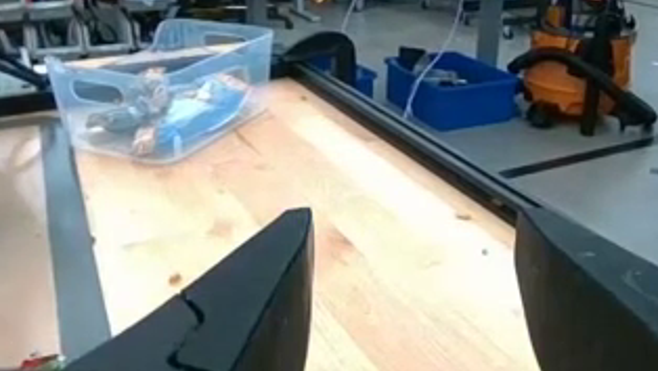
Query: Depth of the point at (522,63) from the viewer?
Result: 289.2 centimetres
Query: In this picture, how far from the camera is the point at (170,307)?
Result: 7.3 centimetres
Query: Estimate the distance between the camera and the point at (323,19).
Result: 365.6 centimetres
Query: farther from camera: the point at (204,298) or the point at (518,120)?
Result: The point at (518,120)
